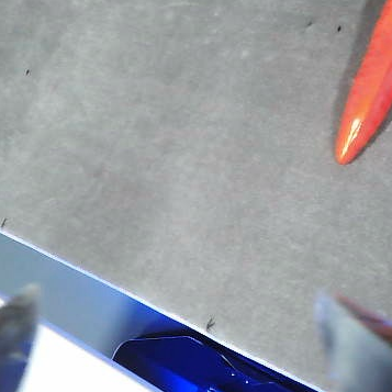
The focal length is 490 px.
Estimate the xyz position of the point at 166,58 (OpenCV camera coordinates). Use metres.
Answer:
(-0.026, -0.122, 0.441)

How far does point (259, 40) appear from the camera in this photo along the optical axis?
41.4cm

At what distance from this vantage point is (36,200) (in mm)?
442

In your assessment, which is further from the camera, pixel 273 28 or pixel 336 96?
pixel 273 28

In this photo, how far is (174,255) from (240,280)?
57mm

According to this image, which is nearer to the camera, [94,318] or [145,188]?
[145,188]

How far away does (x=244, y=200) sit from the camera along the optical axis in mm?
375

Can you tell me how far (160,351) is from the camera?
105.8 centimetres

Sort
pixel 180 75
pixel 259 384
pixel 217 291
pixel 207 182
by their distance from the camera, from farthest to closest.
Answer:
pixel 259 384 > pixel 180 75 > pixel 207 182 > pixel 217 291

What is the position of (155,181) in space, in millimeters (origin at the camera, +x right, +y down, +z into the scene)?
(-33, -12, 406)

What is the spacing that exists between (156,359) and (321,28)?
0.836 metres

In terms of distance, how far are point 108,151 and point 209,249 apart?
0.132 m

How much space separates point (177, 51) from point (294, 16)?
10.2cm

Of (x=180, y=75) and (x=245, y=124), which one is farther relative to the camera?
(x=180, y=75)

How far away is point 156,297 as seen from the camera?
0.374 metres

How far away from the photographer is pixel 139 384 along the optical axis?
0.356m

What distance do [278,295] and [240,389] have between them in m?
0.684

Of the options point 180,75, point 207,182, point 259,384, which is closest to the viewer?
point 207,182

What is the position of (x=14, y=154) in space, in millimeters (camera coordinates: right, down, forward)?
(-172, -40, 468)

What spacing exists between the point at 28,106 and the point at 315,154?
0.920 feet

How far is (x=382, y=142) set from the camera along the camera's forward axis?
35.2cm

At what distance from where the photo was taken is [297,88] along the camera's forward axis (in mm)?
388

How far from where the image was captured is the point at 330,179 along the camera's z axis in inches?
14.07
